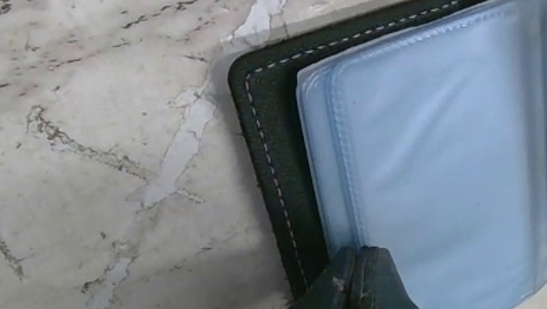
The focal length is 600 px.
Is the spot at pixel (168, 284) nearer to the point the photo was taken from than the spot at pixel (96, 18)? (Y/N)

N

Is the spot at pixel (526, 74) nearer to the point the photo was taken from than the spot at pixel (32, 6)? (Y/N)

N

Distance from the spot at pixel (96, 18) to the spot at pixel (381, 21) (inches)? A rough figure will do.

approximately 2 in

At what distance from the camera does the spot at pixel (211, 20) appear (inches)? A rough figure will do.

approximately 5 in

How far does the spot at pixel (310, 204) lie from the point of view of this shot (inches)? A rough figure will do.

approximately 6 in

Distance between the spot at pixel (526, 74) and the spot at pixel (32, 6) please
Give it in inches. A rough figure will do.

approximately 4 in

Please verify whether the lens is less than 13 in from the spot at pixel (381, 21). (Y/N)

Y

What's the length of the vector from the spot at pixel (310, 204) to the spot at pixel (211, 20) (inches)? A rough figure will do.

approximately 2 in

